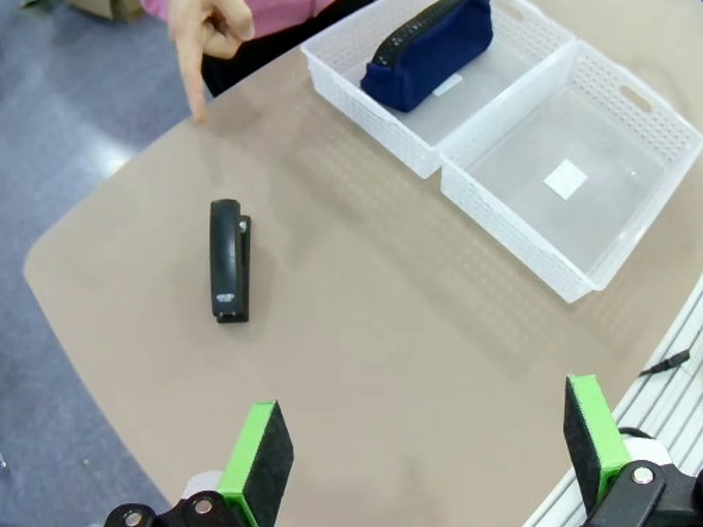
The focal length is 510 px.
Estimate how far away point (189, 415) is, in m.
0.45
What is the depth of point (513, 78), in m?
0.65
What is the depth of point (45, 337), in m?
1.35
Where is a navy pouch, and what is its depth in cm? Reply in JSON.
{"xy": [429, 46], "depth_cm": 58.0}
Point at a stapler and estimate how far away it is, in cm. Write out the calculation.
Position in the image: (228, 262)
Edge pixels: (230, 200), (230, 322)
Apparent span = 322 − 200 = 122 px
Real span ≈ 12.0 cm
Depth = focal length × real span / apparent span = 510 × 12.0 / 122 = 50.2 cm
